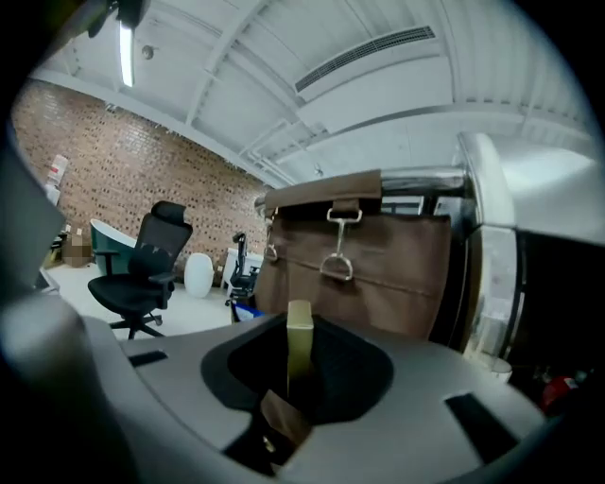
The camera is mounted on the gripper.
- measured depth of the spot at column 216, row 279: 253.2 centimetres
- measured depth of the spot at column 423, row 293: 8.6 centimetres
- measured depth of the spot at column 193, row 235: 218.2 centimetres
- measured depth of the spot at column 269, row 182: 313.9 centimetres
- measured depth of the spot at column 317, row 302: 13.9 centimetres
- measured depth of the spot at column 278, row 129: 182.0 centimetres
